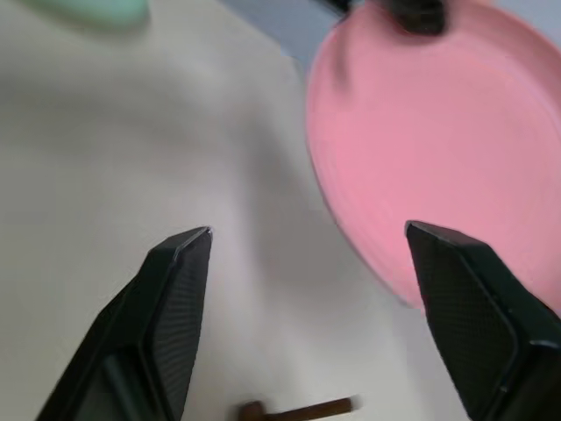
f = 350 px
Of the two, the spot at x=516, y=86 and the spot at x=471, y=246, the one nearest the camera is the spot at x=471, y=246.
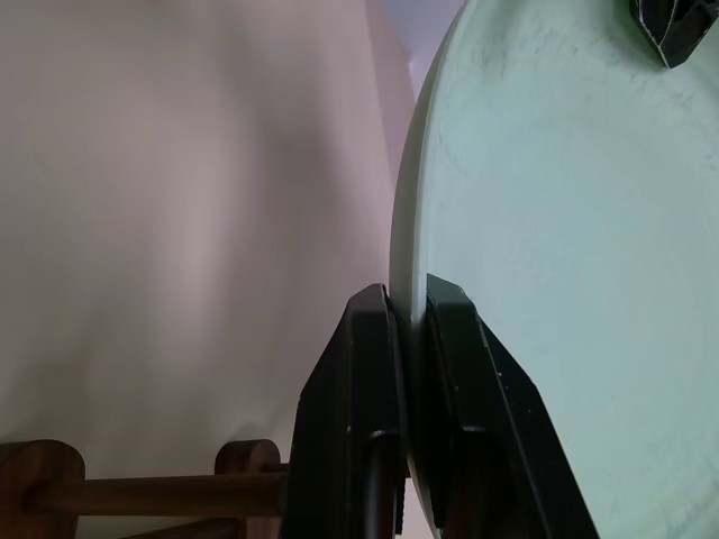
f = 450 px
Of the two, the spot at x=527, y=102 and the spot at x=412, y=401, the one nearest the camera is the spot at x=412, y=401.
